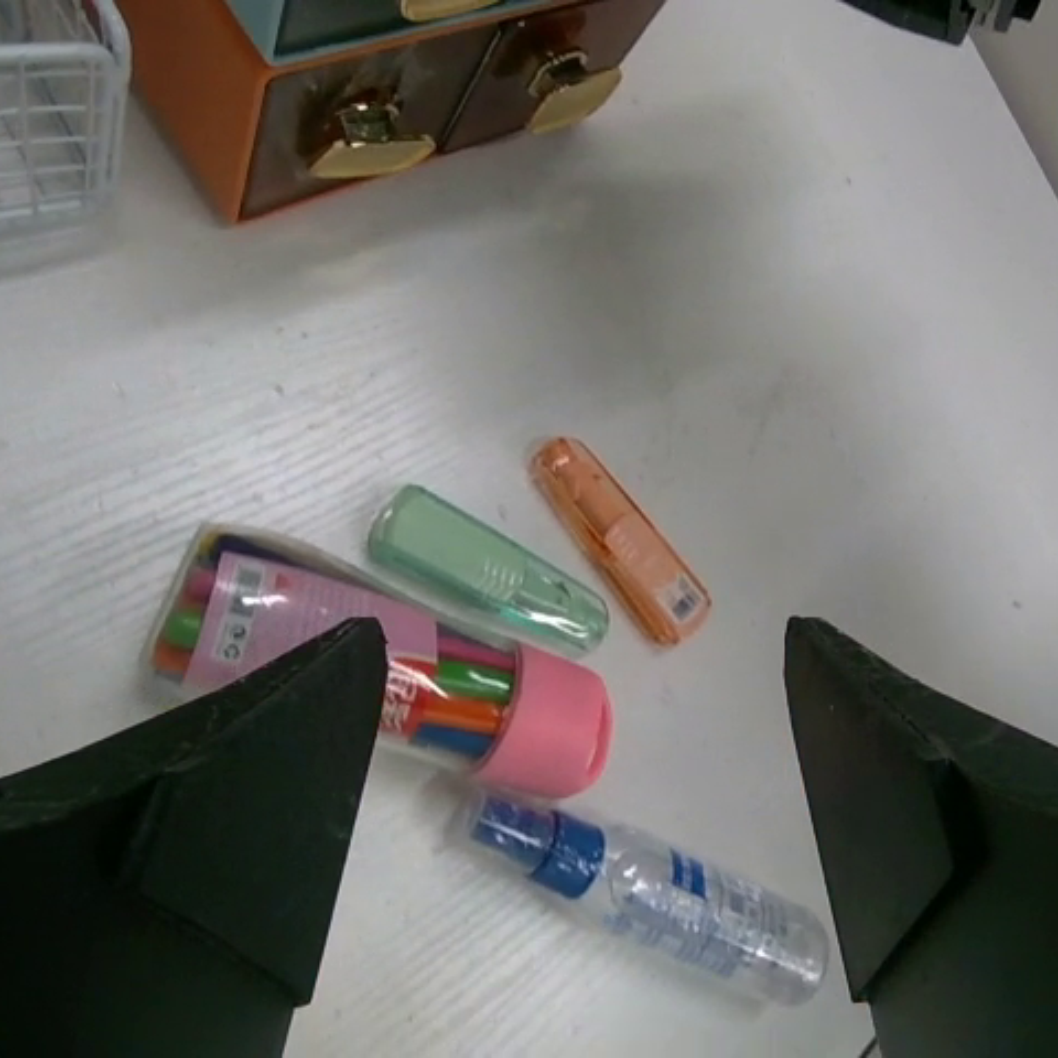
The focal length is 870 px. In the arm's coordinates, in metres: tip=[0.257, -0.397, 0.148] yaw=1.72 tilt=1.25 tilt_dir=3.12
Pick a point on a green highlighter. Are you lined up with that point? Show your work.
Green highlighter: pixel (433, 545)
Spot straight below the gripper: (417, 703)
Error right in the image ≈ 0.008 m
Error up in the image ≈ 0.052 m
Image right, in the arm's axes = (cos(yaw), sin(yaw)) = (cos(1.72), sin(1.72)) = (-0.149, 0.989)
Image up, in the arm's axes = (-sin(yaw), cos(yaw)) = (-0.989, -0.149)
Move = error right * image right + error up * image up = 0.008 * (-0.149, 0.989) + 0.052 * (-0.989, -0.149) = (-0.053, 0.000) m
Target = tip + move = (0.257, -0.397) + (-0.053, 0.000) = (0.204, -0.397) m
Length of the move = sqrt((-0.053)^2 + 0.000^2) = 0.053 m
Lined up (within 0.02 m)? 0.053 >= 0.02, so no
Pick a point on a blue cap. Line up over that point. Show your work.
Blue cap: pixel (554, 847)
Spot straight below the gripper: (417, 703)
Error right in the image ≈ 0.049 m
Error up in the image ≈ -0.038 m
Image right, in the arm's axes = (cos(yaw), sin(yaw)) = (cos(1.72), sin(1.72)) = (-0.149, 0.989)
Image up, in the arm's axes = (-sin(yaw), cos(yaw)) = (-0.989, -0.149)
Move = error right * image right + error up * image up = 0.049 * (-0.149, 0.989) + (-0.038) * (-0.989, -0.149) = (0.030, 0.054) m
Target = tip + move = (0.257, -0.397) + (0.030, 0.054) = (0.287, -0.343) m
Length of the move = sqrt(0.030^2 + 0.054^2) = 0.062 m
Lined up before moving (within 0.02 m)? 0.062 >= 0.02, so no
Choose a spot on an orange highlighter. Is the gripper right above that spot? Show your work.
Orange highlighter: pixel (662, 594)
Spot straight below the gripper: (417, 703)
Error right in the image ≈ 0.092 m
Error up in the image ≈ 0.048 m
Image right, in the arm's axes = (cos(yaw), sin(yaw)) = (cos(1.72), sin(1.72)) = (-0.149, 0.989)
Image up, in the arm's axes = (-sin(yaw), cos(yaw)) = (-0.989, -0.149)
Move = error right * image right + error up * image up = 0.092 * (-0.149, 0.989) + 0.048 * (-0.989, -0.149) = (-0.061, 0.084) m
Target = tip + move = (0.257, -0.397) + (-0.061, 0.084) = (0.196, -0.313) m
Length of the move = sqrt((-0.061)^2 + 0.084^2) = 0.104 m
Lined up (within 0.02 m)? 0.104 >= 0.02, so no
